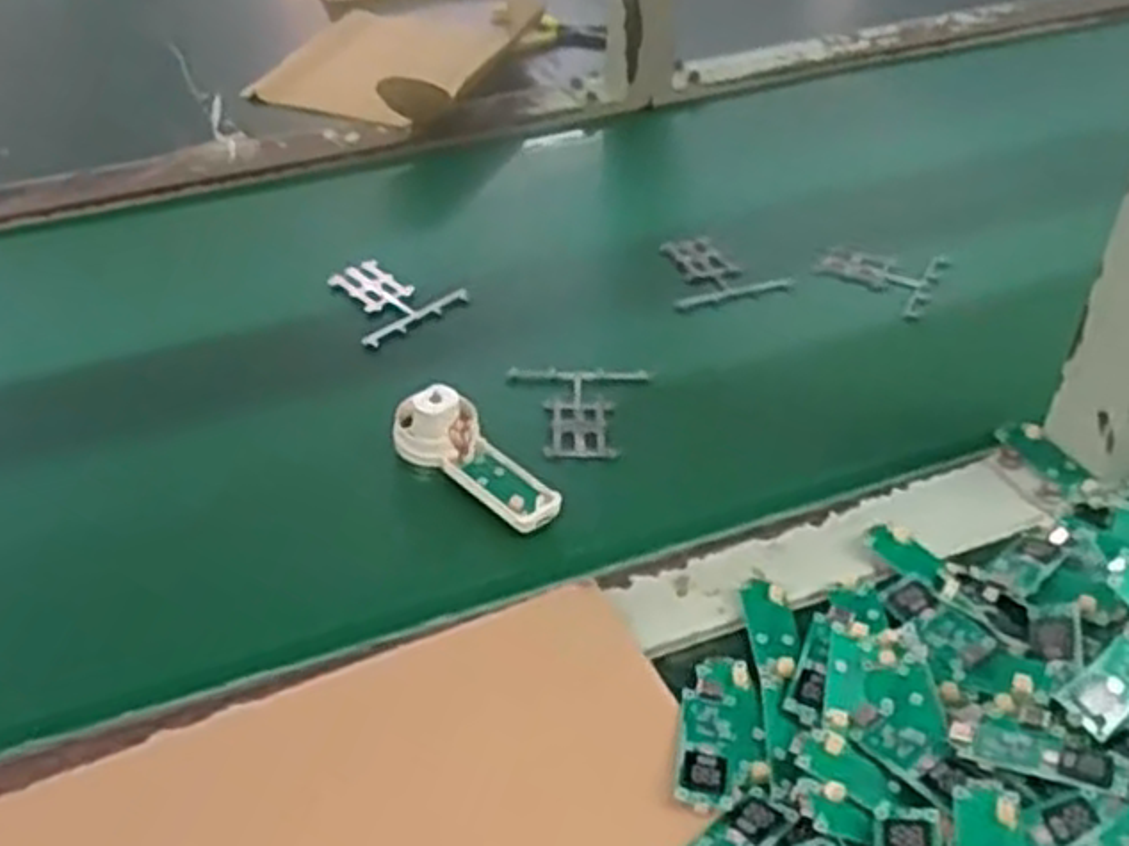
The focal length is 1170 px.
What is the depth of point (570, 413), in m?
0.580
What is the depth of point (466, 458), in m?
0.521
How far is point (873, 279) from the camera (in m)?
0.673
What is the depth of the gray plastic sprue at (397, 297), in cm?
66.3
